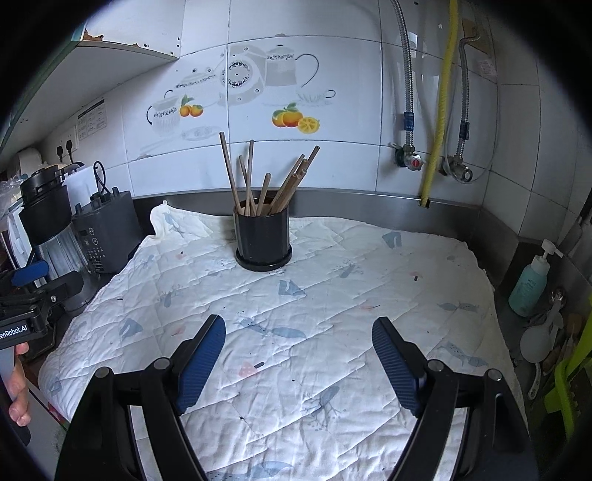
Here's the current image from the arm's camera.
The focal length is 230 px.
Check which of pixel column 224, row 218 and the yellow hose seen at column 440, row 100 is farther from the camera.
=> pixel column 224, row 218
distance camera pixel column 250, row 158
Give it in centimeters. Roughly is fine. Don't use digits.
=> forty-three centimetres
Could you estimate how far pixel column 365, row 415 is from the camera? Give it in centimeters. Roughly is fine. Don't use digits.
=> twenty centimetres
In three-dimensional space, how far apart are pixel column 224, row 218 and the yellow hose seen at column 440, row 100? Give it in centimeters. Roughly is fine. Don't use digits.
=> fifty-six centimetres
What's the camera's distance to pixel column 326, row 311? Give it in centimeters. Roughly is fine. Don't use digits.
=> thirty-four centimetres
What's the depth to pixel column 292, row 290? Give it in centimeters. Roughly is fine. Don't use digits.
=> thirty-eight centimetres
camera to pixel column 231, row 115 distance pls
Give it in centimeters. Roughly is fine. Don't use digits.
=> forty-two centimetres
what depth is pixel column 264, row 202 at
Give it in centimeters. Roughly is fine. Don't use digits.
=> forty-six centimetres
